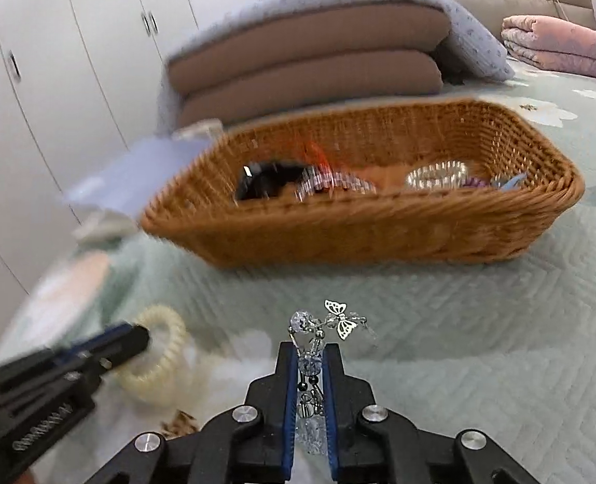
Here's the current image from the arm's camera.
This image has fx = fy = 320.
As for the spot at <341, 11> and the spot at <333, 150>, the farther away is the spot at <341, 11>.
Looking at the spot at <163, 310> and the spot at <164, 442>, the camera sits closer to the spot at <164, 442>.
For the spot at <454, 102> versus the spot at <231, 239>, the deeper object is the spot at <454, 102>.
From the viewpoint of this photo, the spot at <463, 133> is 258 millimeters away.
